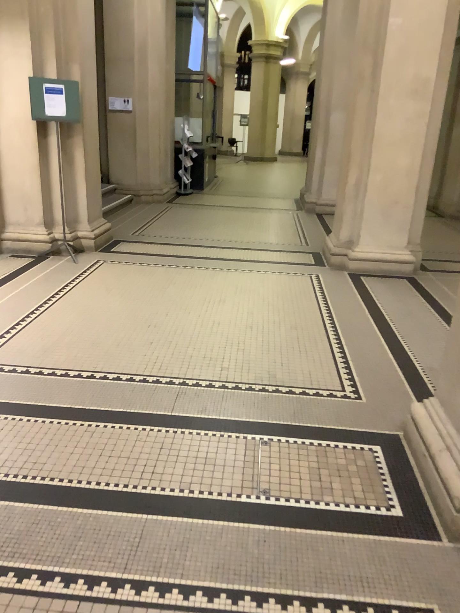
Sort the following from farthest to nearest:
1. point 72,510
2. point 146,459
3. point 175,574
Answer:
point 146,459 → point 72,510 → point 175,574

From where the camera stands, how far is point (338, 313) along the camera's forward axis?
166 inches

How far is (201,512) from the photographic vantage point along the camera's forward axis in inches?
80.0

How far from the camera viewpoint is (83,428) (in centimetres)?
253

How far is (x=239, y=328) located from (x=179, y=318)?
49cm

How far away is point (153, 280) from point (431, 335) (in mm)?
2501

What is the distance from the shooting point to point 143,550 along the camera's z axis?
182cm

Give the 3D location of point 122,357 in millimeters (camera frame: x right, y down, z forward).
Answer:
(-697, 372, 3307)

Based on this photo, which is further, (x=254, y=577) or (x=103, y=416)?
(x=103, y=416)

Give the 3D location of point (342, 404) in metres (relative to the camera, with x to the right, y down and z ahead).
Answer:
(0.65, 0.60, 2.88)

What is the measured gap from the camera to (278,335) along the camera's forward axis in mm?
3750

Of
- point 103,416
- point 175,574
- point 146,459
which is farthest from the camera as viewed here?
point 103,416

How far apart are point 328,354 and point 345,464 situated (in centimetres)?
120

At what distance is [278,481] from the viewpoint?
222 centimetres

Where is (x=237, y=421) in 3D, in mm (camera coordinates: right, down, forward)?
(43, 640, 2668)

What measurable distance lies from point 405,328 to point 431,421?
177cm

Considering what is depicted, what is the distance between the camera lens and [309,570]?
181 centimetres

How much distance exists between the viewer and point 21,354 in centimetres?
326

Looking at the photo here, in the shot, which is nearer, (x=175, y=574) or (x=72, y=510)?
(x=175, y=574)

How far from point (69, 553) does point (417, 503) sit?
1.39 meters

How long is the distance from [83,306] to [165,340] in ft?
3.01

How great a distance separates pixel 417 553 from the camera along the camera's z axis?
1.86m

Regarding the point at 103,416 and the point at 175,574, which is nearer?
the point at 175,574
